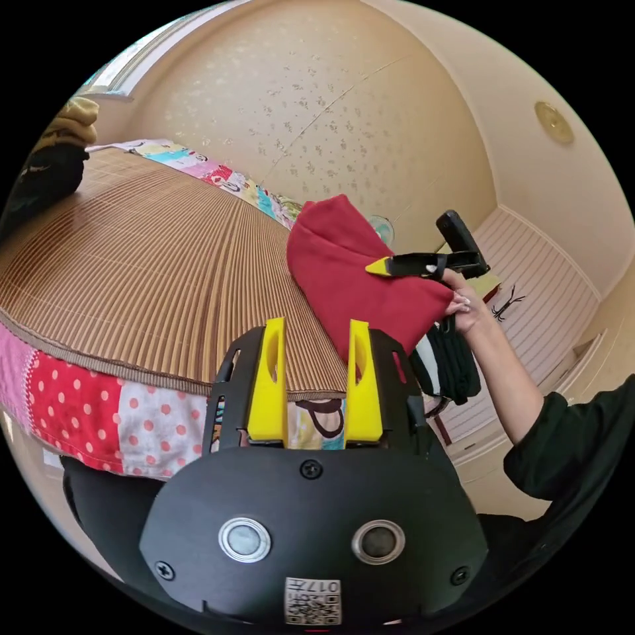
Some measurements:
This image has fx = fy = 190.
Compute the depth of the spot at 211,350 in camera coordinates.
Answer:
9.6 inches
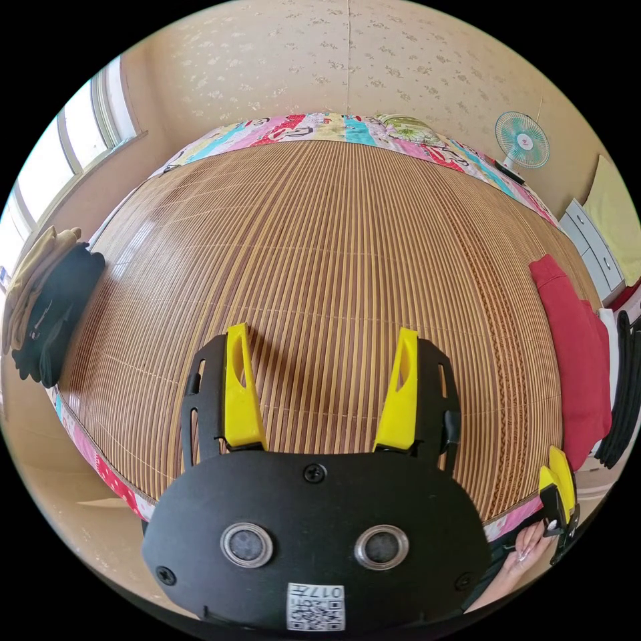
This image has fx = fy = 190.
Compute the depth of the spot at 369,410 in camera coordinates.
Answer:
6.3 inches
